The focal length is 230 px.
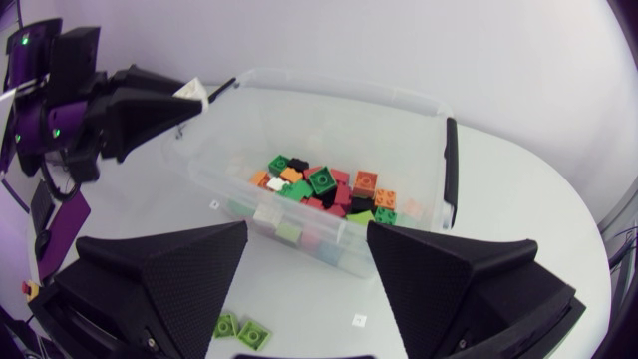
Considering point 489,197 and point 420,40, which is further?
point 420,40

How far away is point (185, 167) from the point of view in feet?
0.623

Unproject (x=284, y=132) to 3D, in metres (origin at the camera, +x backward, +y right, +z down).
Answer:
(-0.354, -0.040, -0.057)

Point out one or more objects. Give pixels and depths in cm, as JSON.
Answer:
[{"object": "black handle clip", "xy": [450, 171], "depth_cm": 14.9}]

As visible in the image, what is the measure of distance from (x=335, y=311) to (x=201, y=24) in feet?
2.502

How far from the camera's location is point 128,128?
12.0 centimetres

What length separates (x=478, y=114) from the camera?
42.7 centimetres

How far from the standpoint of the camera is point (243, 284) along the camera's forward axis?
0.905 ft

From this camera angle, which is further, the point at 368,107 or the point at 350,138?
the point at 350,138

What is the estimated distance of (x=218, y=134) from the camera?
0.281 meters

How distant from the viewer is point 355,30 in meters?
0.422

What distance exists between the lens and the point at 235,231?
93 millimetres

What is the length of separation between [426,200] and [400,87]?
0.384 metres

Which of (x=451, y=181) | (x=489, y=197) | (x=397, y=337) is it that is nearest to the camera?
(x=451, y=181)

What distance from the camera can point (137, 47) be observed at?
2.225 feet

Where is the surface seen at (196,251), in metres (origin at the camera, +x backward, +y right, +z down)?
(-0.063, -0.036, 0.027)

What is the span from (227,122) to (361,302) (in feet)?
0.973

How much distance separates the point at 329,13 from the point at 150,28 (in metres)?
0.704
